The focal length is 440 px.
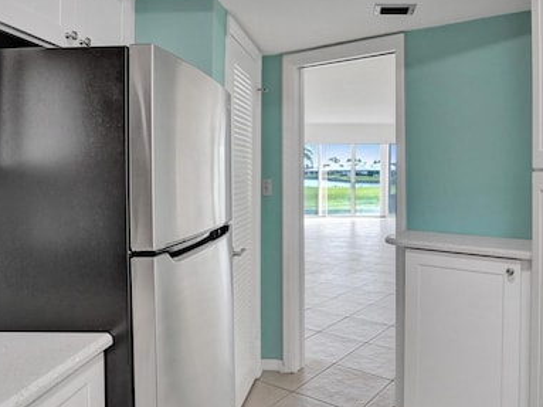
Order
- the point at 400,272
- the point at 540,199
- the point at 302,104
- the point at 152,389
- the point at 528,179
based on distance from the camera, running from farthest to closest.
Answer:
the point at 302,104 > the point at 400,272 > the point at 528,179 > the point at 540,199 > the point at 152,389

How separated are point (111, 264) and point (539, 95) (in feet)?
5.13

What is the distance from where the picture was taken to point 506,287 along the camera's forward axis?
169cm

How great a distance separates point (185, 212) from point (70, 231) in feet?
0.97

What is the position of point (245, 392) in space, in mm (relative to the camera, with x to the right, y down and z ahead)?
(-129, 1086, 2654)

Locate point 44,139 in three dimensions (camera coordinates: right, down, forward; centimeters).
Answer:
(-59, -17, 127)

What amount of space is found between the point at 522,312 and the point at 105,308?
4.94 feet

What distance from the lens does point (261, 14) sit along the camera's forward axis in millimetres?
2191

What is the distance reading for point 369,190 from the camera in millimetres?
11889

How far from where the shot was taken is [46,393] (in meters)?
1.04

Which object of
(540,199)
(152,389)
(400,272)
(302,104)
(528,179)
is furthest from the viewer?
(302,104)

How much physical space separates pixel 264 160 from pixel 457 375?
1730 mm

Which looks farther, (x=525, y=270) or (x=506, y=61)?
(x=506, y=61)

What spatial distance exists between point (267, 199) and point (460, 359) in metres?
1.56

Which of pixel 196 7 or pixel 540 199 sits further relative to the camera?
pixel 196 7

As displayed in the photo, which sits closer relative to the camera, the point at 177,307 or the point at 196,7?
the point at 177,307

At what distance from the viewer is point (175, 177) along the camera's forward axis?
4.33 feet

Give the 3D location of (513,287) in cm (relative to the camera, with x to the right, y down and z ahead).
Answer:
(99, 34, 167)

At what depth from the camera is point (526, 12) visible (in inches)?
74.6

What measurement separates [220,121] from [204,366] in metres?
0.85

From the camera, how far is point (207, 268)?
153cm

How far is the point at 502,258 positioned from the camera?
170 cm

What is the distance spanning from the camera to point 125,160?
1.22 m
